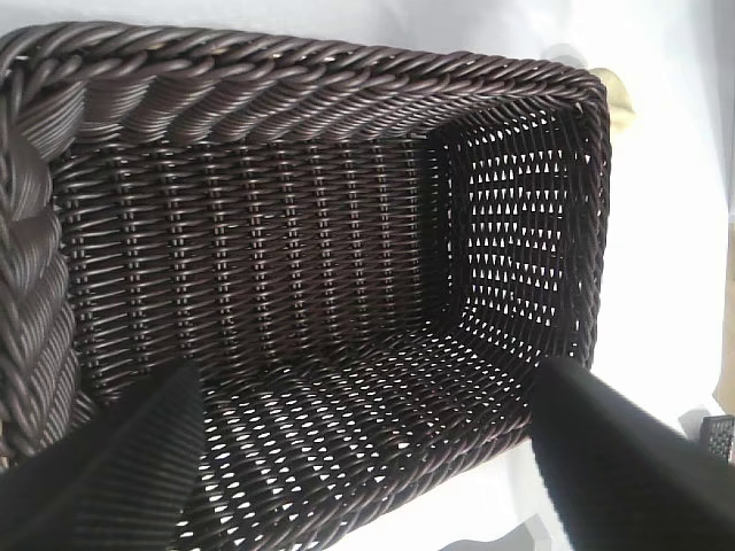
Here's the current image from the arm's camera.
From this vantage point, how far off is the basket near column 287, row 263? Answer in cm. 32 centimeters
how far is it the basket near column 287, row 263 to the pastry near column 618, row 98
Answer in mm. 317 millimeters
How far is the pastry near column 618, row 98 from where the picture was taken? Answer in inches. 19 inches
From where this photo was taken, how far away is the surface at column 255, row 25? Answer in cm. 29 centimeters
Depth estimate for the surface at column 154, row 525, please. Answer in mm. 93 millimeters
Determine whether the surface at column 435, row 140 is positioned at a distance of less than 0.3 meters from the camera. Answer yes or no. no
